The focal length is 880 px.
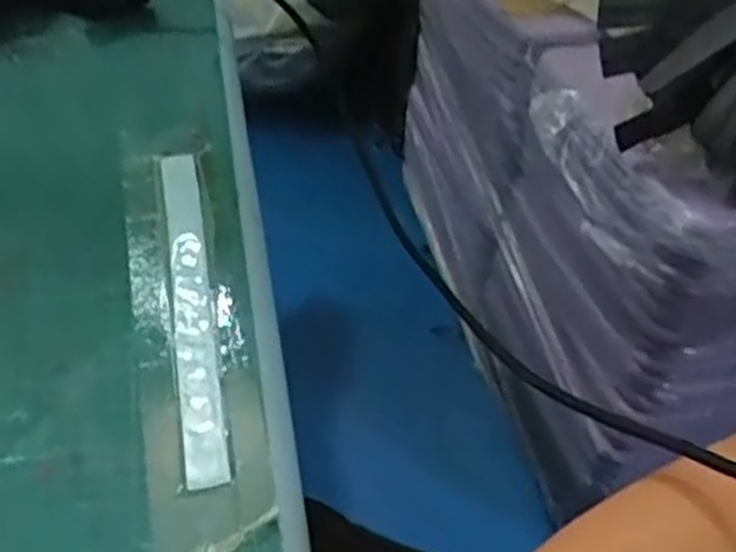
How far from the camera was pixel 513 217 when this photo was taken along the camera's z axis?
44.83 inches

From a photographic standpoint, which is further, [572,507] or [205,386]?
[572,507]

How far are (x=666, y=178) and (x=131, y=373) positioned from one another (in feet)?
2.069

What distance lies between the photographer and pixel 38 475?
382 millimetres

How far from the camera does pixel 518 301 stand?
1.142 meters

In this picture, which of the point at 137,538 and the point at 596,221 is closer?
the point at 137,538

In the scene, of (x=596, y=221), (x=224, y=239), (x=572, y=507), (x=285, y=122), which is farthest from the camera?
(x=285, y=122)

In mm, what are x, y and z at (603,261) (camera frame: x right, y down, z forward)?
(251, -15, 952)

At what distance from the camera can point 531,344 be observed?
111.4cm

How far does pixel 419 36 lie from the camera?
138.0 centimetres

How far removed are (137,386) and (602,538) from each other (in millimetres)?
218

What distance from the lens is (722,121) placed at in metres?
0.808

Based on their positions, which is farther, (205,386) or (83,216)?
(83,216)

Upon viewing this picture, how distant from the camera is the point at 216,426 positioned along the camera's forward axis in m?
0.395

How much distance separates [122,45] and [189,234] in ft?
0.621

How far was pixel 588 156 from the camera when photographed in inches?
37.78

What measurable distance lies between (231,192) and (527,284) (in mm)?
681

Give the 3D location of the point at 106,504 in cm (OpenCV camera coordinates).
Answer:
(-11.2, 9.8, 37.4)

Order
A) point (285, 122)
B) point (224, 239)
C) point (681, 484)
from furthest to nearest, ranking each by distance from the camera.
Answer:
point (285, 122), point (224, 239), point (681, 484)

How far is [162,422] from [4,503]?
0.244 feet

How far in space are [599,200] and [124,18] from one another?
529 mm

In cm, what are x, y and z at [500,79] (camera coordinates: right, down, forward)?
(17.2, -25.4, 114.6)

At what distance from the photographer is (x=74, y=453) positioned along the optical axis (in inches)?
15.36
